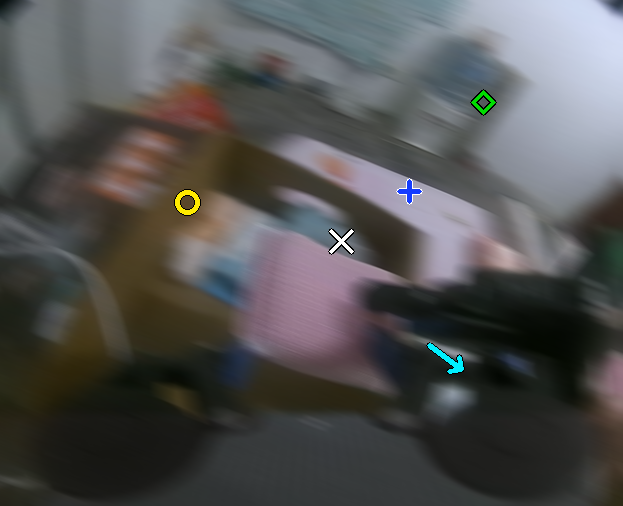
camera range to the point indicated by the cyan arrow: 8 cm
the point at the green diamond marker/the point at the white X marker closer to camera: the point at the white X marker
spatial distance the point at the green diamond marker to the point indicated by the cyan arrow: 184 cm
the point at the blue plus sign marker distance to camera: 57 cm
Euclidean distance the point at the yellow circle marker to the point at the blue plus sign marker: 44 cm
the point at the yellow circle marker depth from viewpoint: 31 cm
